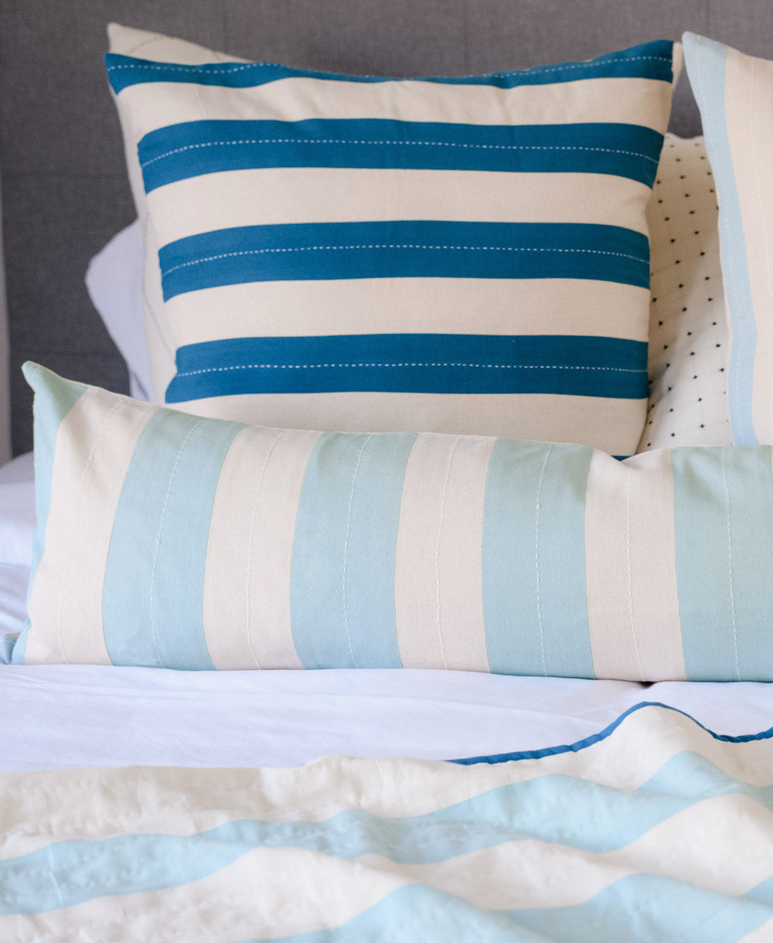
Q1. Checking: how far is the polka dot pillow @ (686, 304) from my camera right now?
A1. 1388 mm

